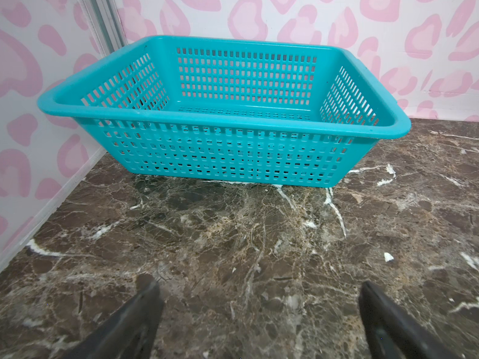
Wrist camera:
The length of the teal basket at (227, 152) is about 34 centimeters.
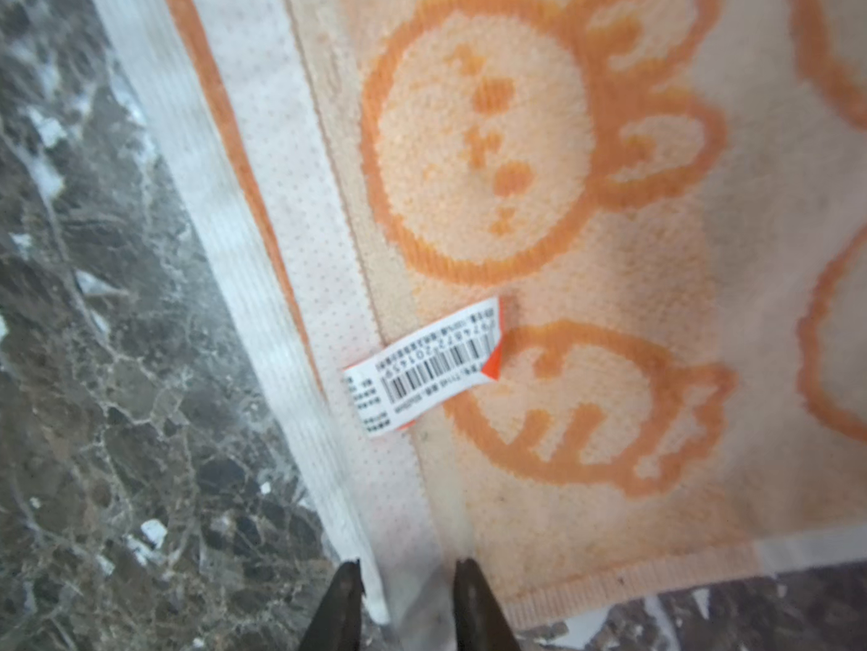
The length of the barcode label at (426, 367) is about 4 centimeters.
